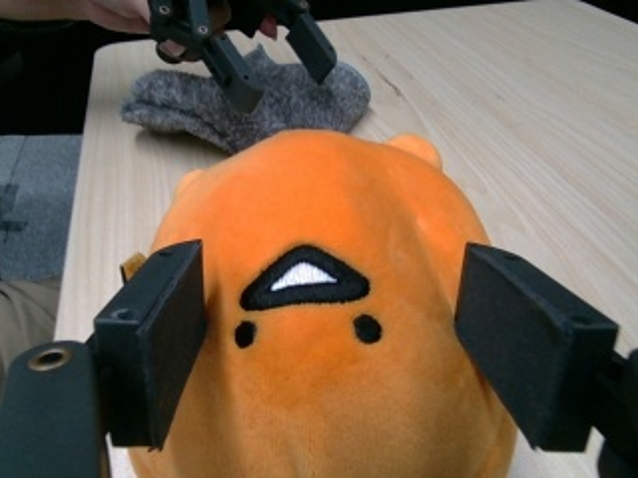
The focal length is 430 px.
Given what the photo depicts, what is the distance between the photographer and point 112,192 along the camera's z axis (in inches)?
10.84

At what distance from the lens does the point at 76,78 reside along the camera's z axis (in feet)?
3.627

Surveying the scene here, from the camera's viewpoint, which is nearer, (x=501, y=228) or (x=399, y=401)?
(x=399, y=401)

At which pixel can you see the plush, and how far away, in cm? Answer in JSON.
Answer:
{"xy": [329, 319], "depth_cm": 8.7}

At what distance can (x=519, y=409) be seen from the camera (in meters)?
0.077

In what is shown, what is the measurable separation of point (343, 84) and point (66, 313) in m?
0.246

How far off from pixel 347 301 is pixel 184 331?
3.3cm

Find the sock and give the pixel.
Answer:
(266, 110)

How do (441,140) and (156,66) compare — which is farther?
(156,66)

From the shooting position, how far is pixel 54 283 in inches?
13.24

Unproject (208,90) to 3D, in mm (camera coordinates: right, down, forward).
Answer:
(-74, -99, 283)

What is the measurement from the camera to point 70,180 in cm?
134.5

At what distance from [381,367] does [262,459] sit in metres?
0.028

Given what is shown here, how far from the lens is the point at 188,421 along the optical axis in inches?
3.60

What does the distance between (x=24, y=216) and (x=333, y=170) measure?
4.643 feet

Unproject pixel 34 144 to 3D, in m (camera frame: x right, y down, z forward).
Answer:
(-1.022, -0.341, 1.483)

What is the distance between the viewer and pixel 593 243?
0.256 m

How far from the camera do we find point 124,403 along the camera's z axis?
0.065 meters

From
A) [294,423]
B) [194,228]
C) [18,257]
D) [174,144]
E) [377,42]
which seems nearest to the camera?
[294,423]
